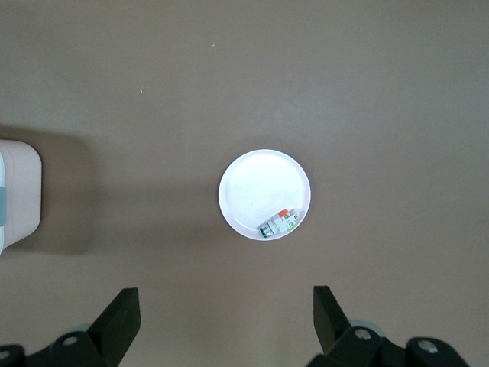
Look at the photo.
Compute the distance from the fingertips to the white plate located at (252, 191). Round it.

~44 cm.

